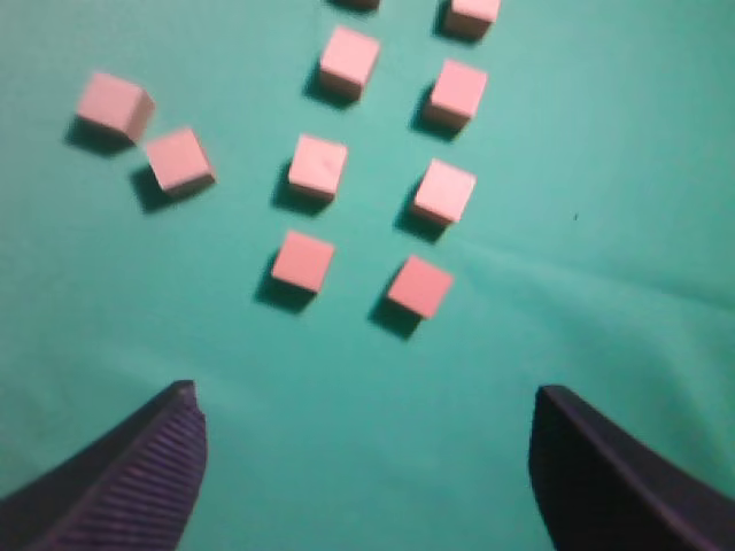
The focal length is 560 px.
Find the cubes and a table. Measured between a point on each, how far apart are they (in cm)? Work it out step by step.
Cubes: pixel (316, 167), depth ~ 34.5 cm
Table: pixel (597, 207), depth ~ 39.4 cm
Gap across the image ~ 19.3 cm
Depth gap = 39.4 - 34.5 = 4.9 cm
Total distance = sqrt(gap across the image**2 + depth gap**2) = sqrt(19.3**2 + 4.9**2) = 19.9 cm
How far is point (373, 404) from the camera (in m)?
0.357
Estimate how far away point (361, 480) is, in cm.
35.2
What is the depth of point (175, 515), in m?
0.102
